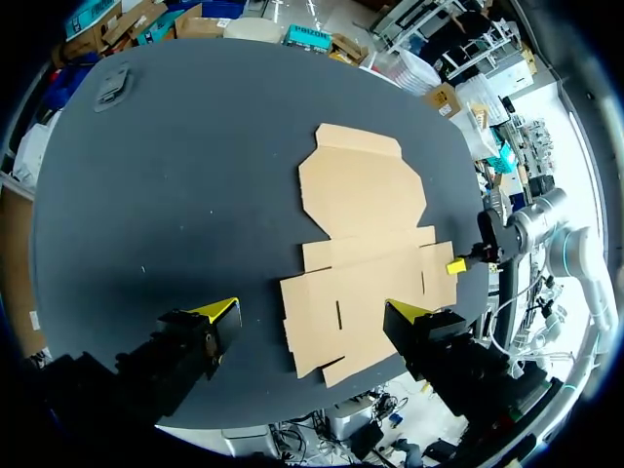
From this vantage point, how far off is the point at column 205, row 318? Round it.
Answer: 7 cm
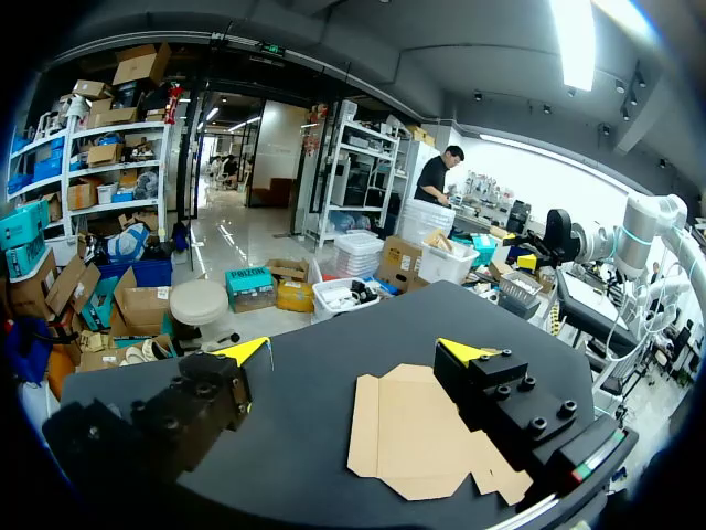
From this vantage point, how far off is the point at column 512, row 202? Round it.
Answer: 390 cm
